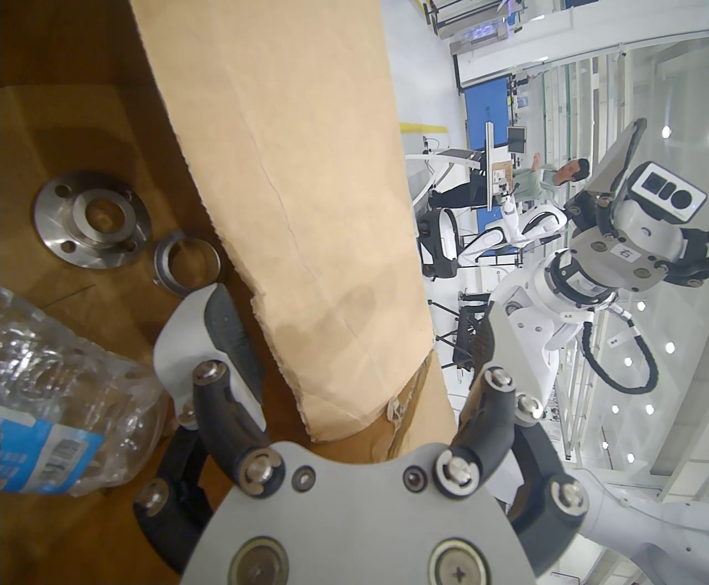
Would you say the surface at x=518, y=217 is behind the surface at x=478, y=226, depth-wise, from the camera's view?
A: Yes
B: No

B

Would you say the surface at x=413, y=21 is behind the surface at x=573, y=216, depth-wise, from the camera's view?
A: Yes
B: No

A

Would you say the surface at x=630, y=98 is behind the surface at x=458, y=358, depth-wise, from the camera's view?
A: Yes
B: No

A

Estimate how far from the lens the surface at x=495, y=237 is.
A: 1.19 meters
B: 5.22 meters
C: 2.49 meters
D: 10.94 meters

C

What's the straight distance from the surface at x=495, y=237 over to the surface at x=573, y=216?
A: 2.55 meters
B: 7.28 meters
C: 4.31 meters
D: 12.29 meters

A

